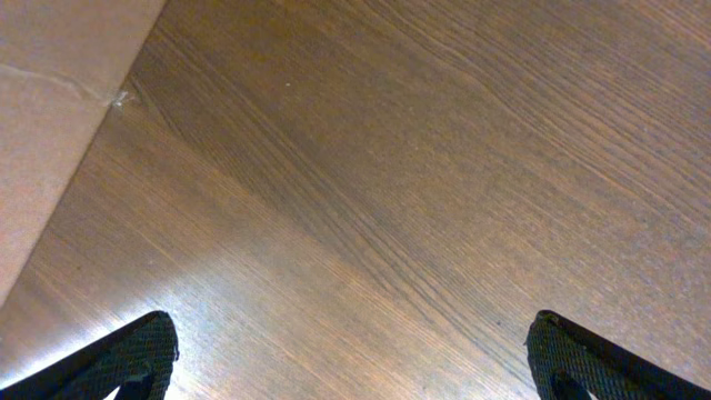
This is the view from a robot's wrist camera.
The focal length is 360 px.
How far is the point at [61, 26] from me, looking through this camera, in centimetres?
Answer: 32.6 centimetres
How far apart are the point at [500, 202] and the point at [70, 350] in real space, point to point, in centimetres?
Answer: 43.1 centimetres
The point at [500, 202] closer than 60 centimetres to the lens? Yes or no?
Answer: yes
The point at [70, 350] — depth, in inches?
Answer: 14.0 inches
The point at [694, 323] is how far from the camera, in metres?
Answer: 0.260 metres
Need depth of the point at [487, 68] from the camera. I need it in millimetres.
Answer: 269 millimetres
